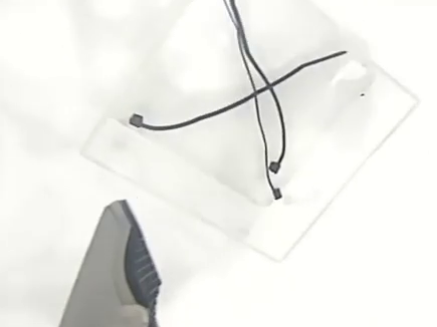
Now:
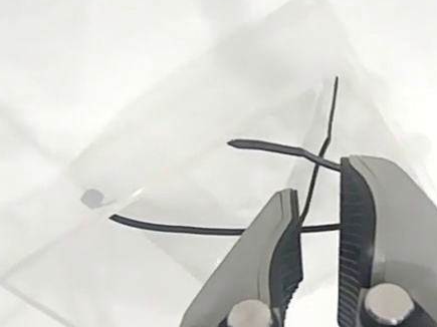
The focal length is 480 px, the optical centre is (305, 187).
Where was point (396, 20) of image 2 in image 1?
out of view
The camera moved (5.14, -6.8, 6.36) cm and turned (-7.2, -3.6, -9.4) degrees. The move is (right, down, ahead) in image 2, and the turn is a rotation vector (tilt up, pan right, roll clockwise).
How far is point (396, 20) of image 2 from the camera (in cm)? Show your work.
In image 1: out of view, so can't triangulate
Estimated depth ≈ 12.5 cm
